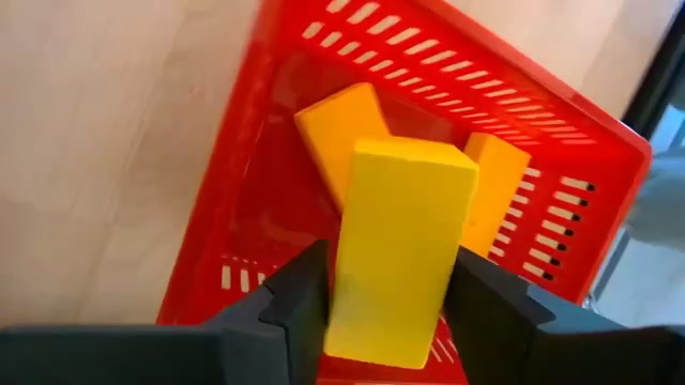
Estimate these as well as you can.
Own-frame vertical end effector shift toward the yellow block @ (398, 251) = up
